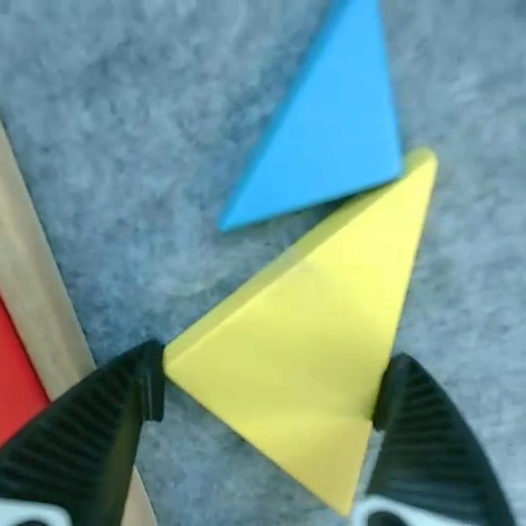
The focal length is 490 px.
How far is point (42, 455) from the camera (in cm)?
8.4
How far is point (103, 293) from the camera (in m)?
0.11
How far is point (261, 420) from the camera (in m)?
0.11
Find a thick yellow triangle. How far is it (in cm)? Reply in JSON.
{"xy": [305, 362], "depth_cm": 10.5}
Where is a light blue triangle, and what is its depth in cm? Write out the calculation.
Position in the image: (327, 121)
Endpoints: (282, 105), (402, 169)
Size in pixels = √((402 − 282)² + (169 − 105)²) = 136 px
Actual size ≈ 2.4 cm
Depth = focal length × actual size ÷ size in pixels = 490 × 2.4 ÷ 136 = 8.6 cm
